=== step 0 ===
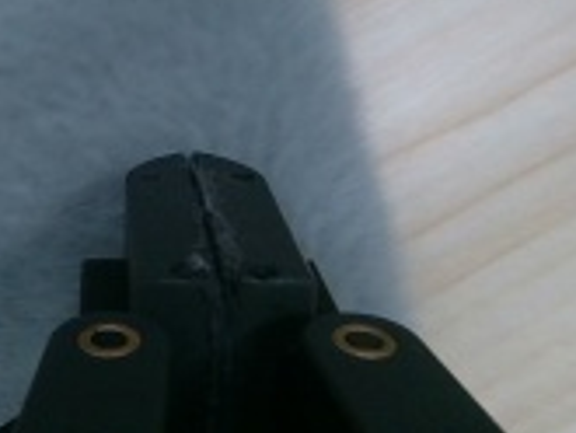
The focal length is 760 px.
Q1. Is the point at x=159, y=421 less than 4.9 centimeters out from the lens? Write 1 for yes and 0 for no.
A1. 0

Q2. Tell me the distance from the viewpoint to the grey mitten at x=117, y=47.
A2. Around 13.9 centimeters.

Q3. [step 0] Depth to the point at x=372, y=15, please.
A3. Around 16.0 centimeters.

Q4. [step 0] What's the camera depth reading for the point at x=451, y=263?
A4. Around 14.7 centimeters.

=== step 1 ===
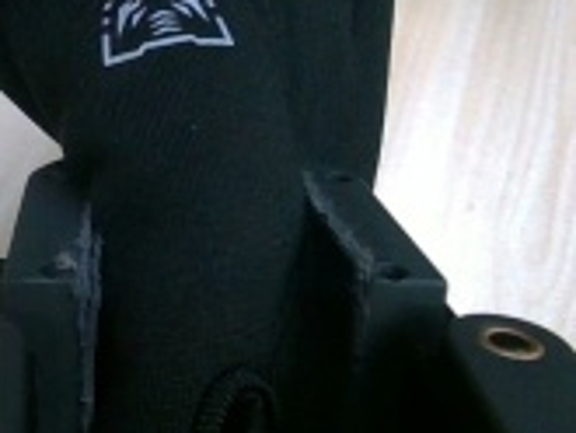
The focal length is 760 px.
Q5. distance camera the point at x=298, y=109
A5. Around 11.4 centimeters.

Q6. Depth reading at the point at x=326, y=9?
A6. Around 12.0 centimeters.

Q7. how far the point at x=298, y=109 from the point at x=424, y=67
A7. Around 17.7 centimeters.

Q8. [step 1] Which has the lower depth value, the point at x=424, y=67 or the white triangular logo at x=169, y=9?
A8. The white triangular logo at x=169, y=9.

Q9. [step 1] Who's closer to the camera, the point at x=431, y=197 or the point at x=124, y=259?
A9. The point at x=124, y=259.

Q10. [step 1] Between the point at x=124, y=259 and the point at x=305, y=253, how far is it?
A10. Around 2.2 centimeters.

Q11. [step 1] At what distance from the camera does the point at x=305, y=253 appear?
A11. Around 9.5 centimeters.

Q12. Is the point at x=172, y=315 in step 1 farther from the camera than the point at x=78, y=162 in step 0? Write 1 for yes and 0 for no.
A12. 0

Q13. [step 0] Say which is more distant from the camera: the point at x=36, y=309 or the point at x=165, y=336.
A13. The point at x=36, y=309.

